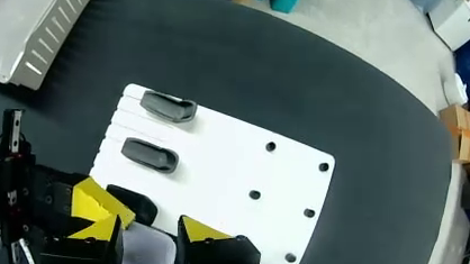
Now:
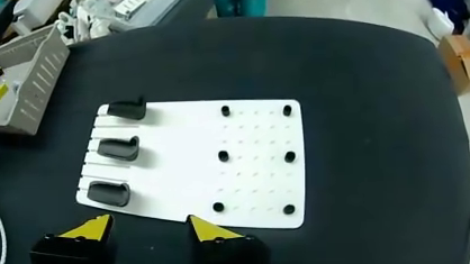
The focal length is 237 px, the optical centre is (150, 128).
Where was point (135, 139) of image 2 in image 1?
[174, 155]
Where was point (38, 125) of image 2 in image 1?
[43, 79]
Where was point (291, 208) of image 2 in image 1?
[293, 257]
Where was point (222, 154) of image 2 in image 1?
[254, 193]
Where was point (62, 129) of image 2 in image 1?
[73, 96]
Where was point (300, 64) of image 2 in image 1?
[349, 118]
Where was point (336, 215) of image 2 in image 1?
out of view
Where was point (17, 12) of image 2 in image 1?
out of view
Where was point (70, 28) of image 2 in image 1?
out of view
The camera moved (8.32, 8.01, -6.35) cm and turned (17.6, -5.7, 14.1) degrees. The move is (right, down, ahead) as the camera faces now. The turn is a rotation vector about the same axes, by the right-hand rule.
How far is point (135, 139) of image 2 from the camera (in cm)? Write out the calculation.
In image 1: (174, 155)
Lens distortion: small
With the camera's turn undone = (174, 155) rotated by (-17.6, 5.7, -14.1) degrees = (217, 224)
Disparity in y = 224 - 139 = 85 px
Pixels from centre = 224 - 128 = 96 px
Depth = (focal length * move down - pixels from centre * move ahead) / disparity = (237 * 8.01 - 96 * (-6.35)) / 85 = (1898.37 - (-609.6)) / 85 = 2507.97 / 85 = 29.5 cm
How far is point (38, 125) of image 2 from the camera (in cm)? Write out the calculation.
In image 1: (43, 79)
Lens distortion: too large to triangulate
Depth ≈ 43.7 cm
